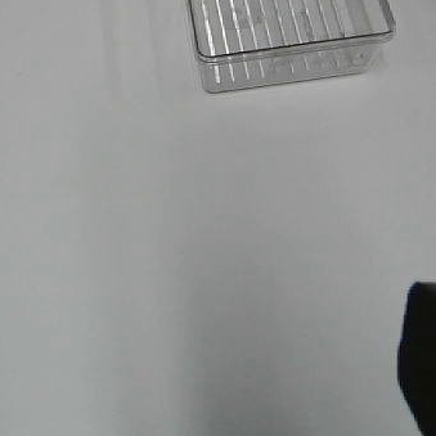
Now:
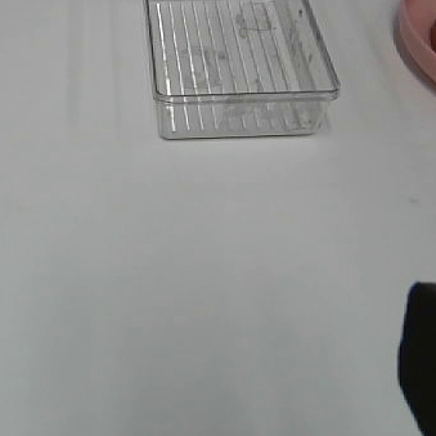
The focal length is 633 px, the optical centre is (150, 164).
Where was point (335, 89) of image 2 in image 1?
[389, 30]
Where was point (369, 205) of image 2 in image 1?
[427, 149]
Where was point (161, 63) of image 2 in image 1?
[198, 1]
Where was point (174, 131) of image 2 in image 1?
[218, 84]
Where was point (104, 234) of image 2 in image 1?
[159, 205]
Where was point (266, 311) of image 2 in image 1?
[325, 275]
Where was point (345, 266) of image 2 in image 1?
[403, 220]
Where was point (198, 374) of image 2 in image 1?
[263, 344]
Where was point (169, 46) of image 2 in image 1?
out of view
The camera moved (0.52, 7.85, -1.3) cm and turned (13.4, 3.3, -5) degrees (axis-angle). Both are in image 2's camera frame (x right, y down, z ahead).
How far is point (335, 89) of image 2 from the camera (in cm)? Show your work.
In image 1: (389, 30)
Lens distortion: small
Corrected for the turn = (389, 30) rotated by (-13.4, -3.3, 5) degrees = (348, 200)
Shift in y = 200 − 89 = 111 px
Pixels from centre = 200 − 164 = 36 px
Depth = (focal length × move down − pixels from centre × move ahead) / shift = (633 × 7.85 − 36 × (-1.3)) / 111 = (4969.05 − (-46.8)) / 111 = 5015.85 / 111 = 45.2 cm
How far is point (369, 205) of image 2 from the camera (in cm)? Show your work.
In image 1: (427, 149)
Lens distortion: small
Corrected for the turn = (427, 149) rotated by (-13.4, -3.3, 5) degrees = (385, 321)
Shift in y = 321 − 205 = 116 px
Pixels from centre = 321 − 164 = 157 px
Depth = (focal length × move down − pixels from centre × move ahead) / shift = (633 × 7.85 − 157 × (-1.3)) / 116 = (4969.05 − (-204.1)) / 116 = 5173.15 / 116 = 44.6 cm
